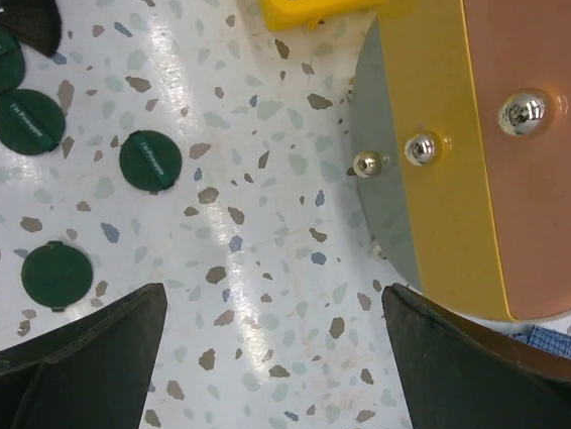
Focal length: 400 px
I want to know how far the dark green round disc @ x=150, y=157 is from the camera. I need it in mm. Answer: 331
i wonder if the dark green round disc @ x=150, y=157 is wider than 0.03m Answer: yes
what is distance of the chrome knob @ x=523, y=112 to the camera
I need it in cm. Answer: 17.9
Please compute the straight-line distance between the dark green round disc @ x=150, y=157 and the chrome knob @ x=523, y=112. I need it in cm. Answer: 26.5
